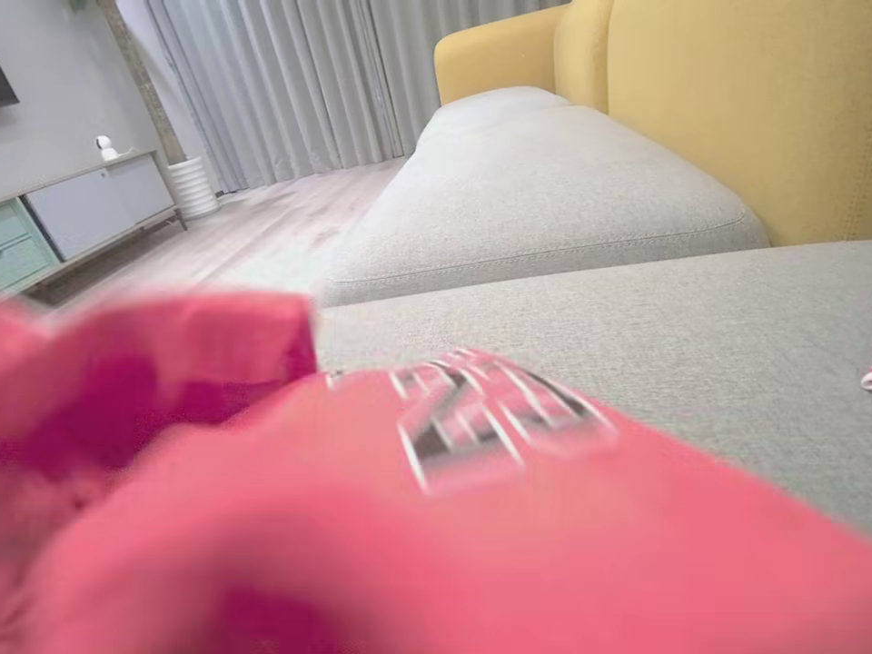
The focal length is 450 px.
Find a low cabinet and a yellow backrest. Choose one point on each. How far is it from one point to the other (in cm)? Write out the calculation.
Low cabinet: at (24, 228), depth ~ 188.1 cm
Yellow backrest: at (797, 119), depth ~ 45.3 cm
Gap across the image ~ 215.0 cm
Depth gap = 188.1 - 45.3 = 142.8 cm
Straight-line distance = sqrt(gap across the image**2 + depth gap**2) = sqrt(215.0**2 + 142.8**2) = 258.1 cm
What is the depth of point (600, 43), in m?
1.296
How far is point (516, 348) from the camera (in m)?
0.268
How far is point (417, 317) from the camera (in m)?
0.338
